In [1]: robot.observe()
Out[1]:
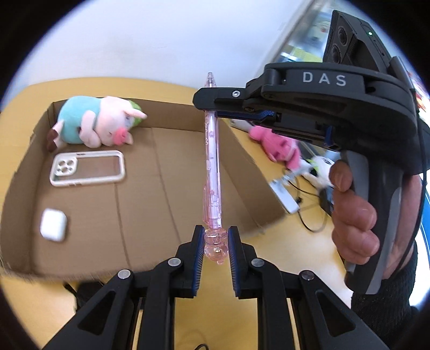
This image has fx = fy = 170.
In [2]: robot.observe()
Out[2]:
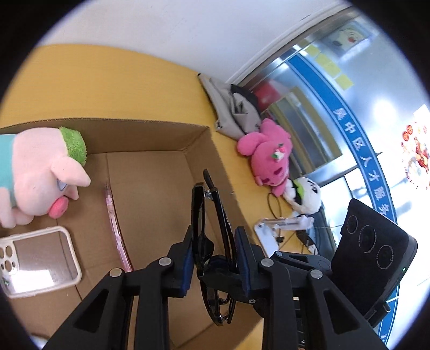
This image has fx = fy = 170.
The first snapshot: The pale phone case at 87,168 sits 0.23 metres from the camera.
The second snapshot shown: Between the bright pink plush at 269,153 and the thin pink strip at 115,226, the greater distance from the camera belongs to the bright pink plush.
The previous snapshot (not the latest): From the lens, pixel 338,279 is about 0.33 metres away.
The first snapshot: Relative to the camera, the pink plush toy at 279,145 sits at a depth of 0.52 metres.
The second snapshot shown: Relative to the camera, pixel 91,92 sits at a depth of 0.18 metres.
